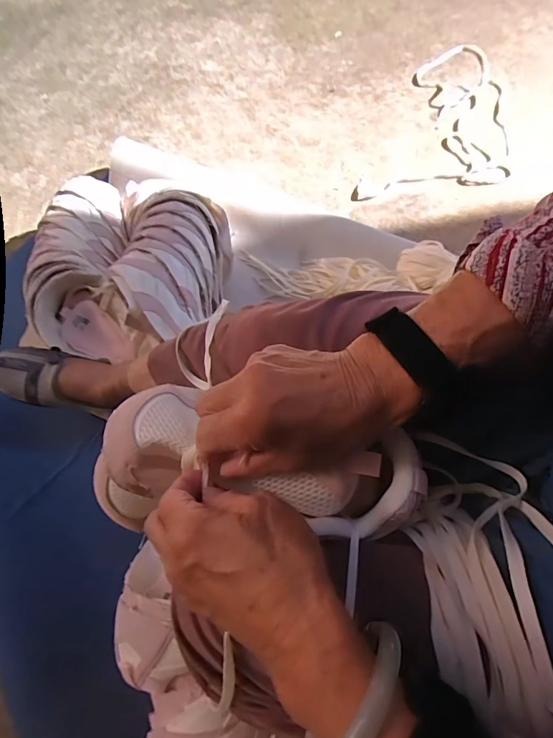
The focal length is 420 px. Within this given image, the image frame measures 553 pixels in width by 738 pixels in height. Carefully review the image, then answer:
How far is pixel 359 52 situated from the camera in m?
1.186

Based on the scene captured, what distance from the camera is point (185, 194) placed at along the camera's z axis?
2.356 ft

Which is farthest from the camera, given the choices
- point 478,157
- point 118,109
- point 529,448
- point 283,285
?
point 118,109

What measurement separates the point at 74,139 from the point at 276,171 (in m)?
0.539

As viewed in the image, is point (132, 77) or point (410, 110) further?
point (132, 77)

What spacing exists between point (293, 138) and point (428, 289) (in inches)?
22.99

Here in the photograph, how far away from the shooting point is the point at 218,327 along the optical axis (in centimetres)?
39.7

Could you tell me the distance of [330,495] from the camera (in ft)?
0.895

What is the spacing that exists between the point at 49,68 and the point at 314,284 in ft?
3.782

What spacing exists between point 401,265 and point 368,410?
1.854 ft

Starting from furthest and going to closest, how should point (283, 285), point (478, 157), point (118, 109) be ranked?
1. point (118, 109)
2. point (478, 157)
3. point (283, 285)

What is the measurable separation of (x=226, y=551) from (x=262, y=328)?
0.545 ft

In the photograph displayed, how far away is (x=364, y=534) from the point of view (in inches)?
10.65

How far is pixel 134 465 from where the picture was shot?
290mm

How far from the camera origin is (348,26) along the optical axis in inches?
49.49

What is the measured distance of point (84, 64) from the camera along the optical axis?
124.5 cm

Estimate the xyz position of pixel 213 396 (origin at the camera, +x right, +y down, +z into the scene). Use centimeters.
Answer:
(-3.7, 1.6, 24.9)

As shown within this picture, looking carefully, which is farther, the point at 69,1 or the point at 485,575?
the point at 69,1

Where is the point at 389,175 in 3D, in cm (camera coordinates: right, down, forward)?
(25.1, -42.9, 93.5)

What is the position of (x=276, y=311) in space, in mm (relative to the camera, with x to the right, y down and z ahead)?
(0, -45, 328)

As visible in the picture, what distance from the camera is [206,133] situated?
1.052 metres

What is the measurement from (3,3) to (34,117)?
2.384 feet

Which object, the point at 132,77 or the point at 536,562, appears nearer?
the point at 536,562
